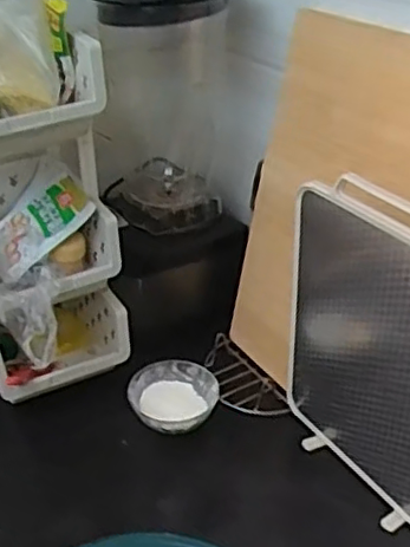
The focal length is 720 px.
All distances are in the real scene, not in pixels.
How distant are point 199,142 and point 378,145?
0.335 m

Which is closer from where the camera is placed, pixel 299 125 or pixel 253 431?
pixel 299 125

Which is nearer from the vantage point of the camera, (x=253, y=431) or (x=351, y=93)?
(x=351, y=93)

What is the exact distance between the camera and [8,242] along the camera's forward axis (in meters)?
0.996

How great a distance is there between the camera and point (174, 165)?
3.753 ft

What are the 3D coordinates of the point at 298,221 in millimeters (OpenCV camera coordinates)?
(110, -62, 862)

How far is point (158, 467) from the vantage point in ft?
3.653

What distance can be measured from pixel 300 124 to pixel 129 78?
0.310 meters

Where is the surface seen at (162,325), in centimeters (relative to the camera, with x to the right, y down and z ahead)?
(-6.8, 8.2, 114.0)

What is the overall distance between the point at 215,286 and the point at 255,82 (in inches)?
12.98

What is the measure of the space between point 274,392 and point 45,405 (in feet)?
1.122

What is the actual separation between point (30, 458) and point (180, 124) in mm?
552

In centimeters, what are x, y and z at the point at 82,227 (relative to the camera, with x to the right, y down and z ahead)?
(-16.7, -6.3, 96.8)

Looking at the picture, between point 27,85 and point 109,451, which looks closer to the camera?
point 27,85

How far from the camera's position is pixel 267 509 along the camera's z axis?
40.98 inches

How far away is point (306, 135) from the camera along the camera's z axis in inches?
36.65

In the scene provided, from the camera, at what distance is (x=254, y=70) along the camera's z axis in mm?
1066

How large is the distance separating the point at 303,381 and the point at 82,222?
376 mm

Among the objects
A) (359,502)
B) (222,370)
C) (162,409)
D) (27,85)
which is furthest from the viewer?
(222,370)

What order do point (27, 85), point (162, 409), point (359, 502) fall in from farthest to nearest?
point (162, 409)
point (359, 502)
point (27, 85)

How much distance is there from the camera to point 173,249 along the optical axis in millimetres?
1262

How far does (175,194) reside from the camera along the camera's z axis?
1.135m

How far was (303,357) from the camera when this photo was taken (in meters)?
1.017
